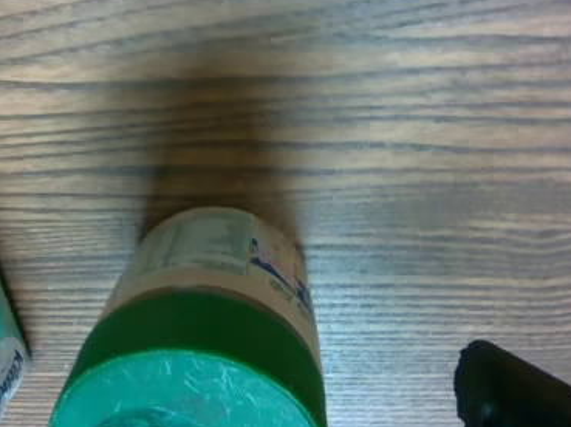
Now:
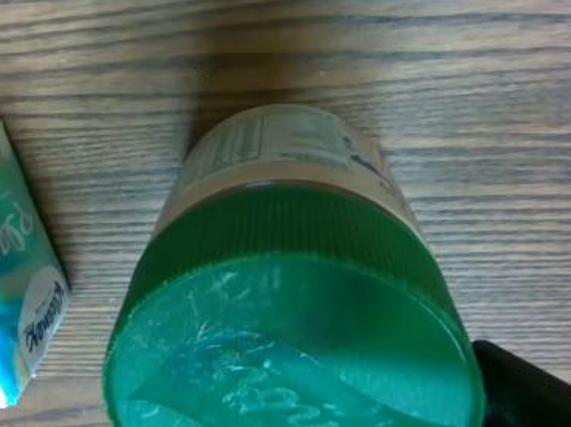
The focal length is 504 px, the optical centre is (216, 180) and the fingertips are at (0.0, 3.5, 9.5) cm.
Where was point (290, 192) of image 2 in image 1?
[187, 296]
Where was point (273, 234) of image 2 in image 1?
[172, 332]
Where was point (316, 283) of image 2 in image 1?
[204, 373]
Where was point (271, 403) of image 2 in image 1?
out of view
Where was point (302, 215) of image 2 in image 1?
[195, 317]
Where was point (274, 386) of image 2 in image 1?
out of view
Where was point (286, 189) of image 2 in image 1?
[185, 294]
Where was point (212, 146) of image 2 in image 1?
[150, 245]
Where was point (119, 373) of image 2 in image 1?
out of view
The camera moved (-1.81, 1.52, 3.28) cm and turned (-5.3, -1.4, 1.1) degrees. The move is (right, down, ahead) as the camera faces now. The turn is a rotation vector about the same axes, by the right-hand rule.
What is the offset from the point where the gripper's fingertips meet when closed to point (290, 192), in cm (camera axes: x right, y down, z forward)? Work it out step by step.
Same point in image 1: (187, 296)
Lens distortion: small
Without the rotation = (187, 296) rotated by (5.3, 1.4, -1.1) degrees = (201, 248)
Shift in x = 201 − 290 = -89 px
Pixels from centre = 201 − 216 = -15 px
Depth = (focal length × move right − pixels from centre × move ahead) / shift = (504 × (-1.81) − (-15) × 3.28) / (-89) = (-912.24 − (-49.2)) / (-89) = -863.04 / (-89) = 9.7 cm
Right of the camera = (x − centre x) × depth / focal length = (290 − 216) × 9.7 / 504 = 1.4 cm
Down from the camera = (y − centre y) × depth / focal length = (192 − 180) × 9.7 / 504 = 0.2 cm
Offset = (right, down, depth) − fingertips = (1.4, 0.2, 9.7) − (0.0, 3.5, 9.5) = (1.4, -3.3, 0.2) cm
If I closed now, would that point be between the fingertips? no
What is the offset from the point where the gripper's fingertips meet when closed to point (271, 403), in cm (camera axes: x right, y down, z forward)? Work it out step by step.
Same point in image 1: out of view, so can't triangulate
Estimated depth ≈ 8.7 cm
Right of the camera = (x − centre x) × depth / focal length = (271 − 216) × 8.7 / 504 = 0.9 cm
Down from the camera = (y − centre y) × depth / focal length = (403 − 180) × 8.7 / 504 = 3.8 cm
Offset = (right, down, depth) − fingertips = (0.9, 3.8, 8.7) − (0.0, 3.5, 9.5) = (0.9, 0.3, -0.8) cm
If I closed now, would that point be between the fingertips? yes
